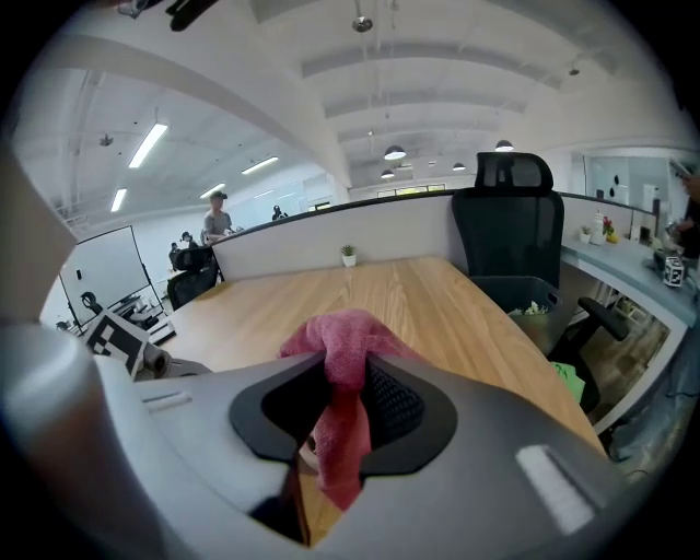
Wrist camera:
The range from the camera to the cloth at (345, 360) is 8.9 cm.
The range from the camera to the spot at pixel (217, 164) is 376.2 cm.
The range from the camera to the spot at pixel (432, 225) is 63.2 cm.
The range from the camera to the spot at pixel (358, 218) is 67.1 cm.
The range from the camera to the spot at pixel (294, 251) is 76.7 cm.
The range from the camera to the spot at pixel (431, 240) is 65.4 cm.
